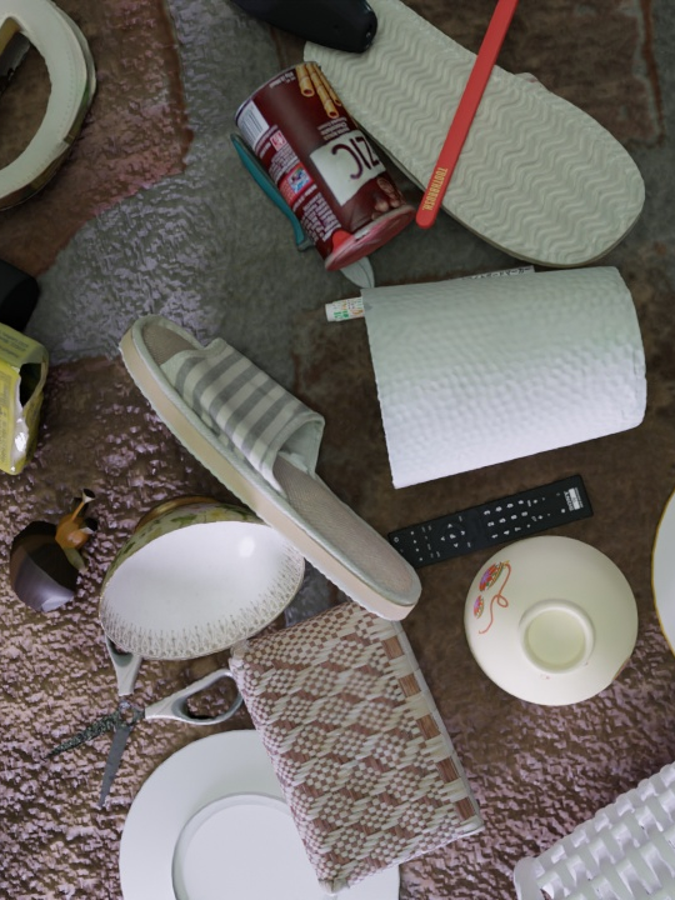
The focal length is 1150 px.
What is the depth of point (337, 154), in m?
0.73
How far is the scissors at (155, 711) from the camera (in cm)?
84.7
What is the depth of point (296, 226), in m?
0.81
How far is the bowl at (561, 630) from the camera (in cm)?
76.4
